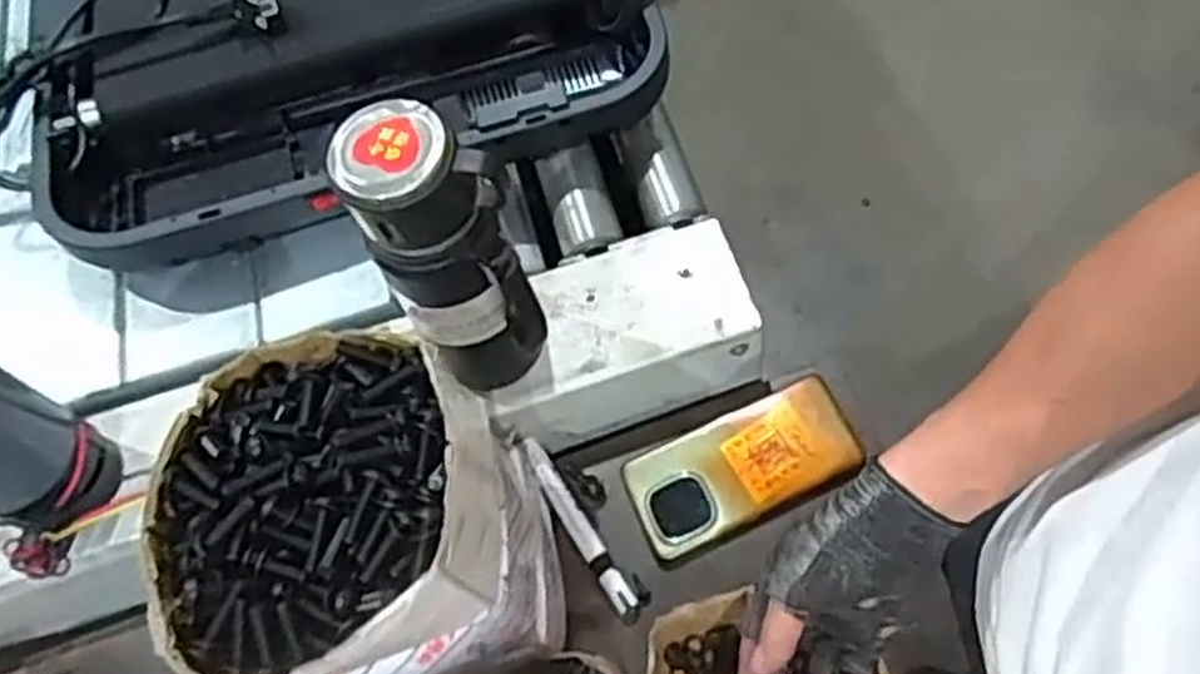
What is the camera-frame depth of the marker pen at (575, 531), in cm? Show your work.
Opposite edges: (517, 439), (639, 618)
Real size across the line of sight: about 15.1 cm
Apparent size = sqrt((639 - 517)^2 + (618 - 439)^2) = 217 px
Focal length: about 950 px
Depth = focal length * real size / apparent size = 950 * 15.1 / 217 = 66.1 cm
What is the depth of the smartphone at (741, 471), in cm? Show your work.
Opposite edges: (639, 522), (848, 423)
Real size across the line of sight: about 16.8 cm
Apparent size = sqrt((848 - 639)^2 + (522 - 423)^2) = 231 px
Depth = focal length * real size / apparent size = 950 * 16.8 / 231 = 69.1 cm
